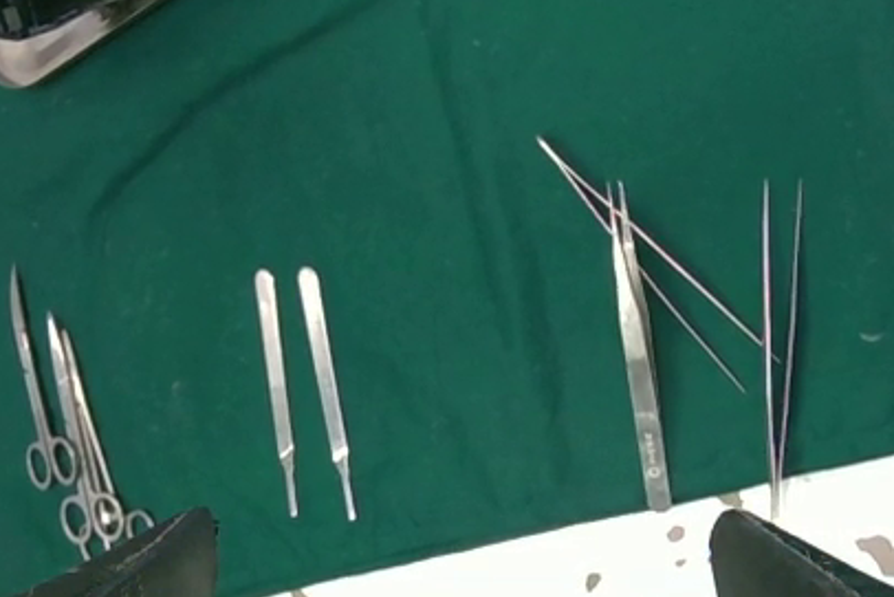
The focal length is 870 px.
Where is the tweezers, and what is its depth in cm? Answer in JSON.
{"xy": [637, 340], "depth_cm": 34.5}
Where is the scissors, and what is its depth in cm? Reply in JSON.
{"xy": [49, 457], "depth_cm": 52.0}
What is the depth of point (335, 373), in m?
0.420
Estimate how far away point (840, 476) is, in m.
0.328
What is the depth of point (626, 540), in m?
0.369
